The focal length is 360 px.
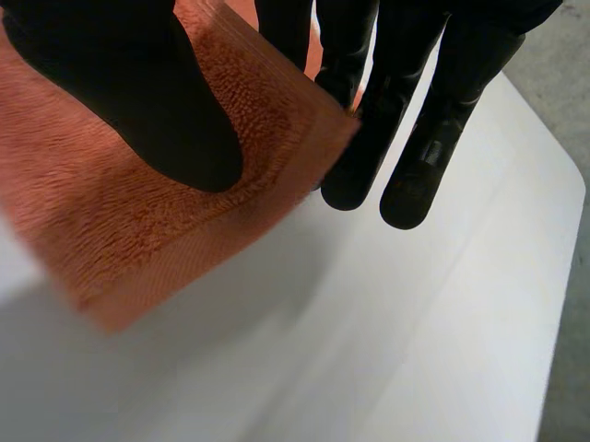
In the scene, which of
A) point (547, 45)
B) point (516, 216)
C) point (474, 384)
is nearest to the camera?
point (474, 384)

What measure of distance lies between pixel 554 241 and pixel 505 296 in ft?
0.530

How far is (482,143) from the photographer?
0.430m

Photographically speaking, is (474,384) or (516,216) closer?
(474,384)

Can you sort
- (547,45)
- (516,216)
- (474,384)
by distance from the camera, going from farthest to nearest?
(547,45) > (516,216) > (474,384)

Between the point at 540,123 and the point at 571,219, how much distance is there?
186 millimetres

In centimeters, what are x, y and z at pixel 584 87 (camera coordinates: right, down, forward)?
(44.0, -19.7, 54.0)

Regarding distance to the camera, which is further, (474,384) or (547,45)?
(547,45)

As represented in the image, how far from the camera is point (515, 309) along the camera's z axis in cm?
32.3

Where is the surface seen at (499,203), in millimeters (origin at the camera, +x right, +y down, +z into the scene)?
(220, -16, 383)

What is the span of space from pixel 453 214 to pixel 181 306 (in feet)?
0.830

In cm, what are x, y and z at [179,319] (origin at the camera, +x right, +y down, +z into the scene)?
(-5.2, 4.7, 16.7)

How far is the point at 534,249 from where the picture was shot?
1.268 feet

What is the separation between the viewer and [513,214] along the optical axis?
1.286 feet

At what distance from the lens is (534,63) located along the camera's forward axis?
562 mm

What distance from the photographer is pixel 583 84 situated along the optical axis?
540 mm

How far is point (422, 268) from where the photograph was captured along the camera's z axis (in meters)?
0.275

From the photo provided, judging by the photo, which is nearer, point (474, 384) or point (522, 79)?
point (474, 384)

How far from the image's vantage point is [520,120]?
21.19 inches

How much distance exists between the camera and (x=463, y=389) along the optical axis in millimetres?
257

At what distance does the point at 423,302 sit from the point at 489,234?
0.133 meters

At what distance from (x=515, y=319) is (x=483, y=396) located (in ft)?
0.289

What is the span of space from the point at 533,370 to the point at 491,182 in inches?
7.52
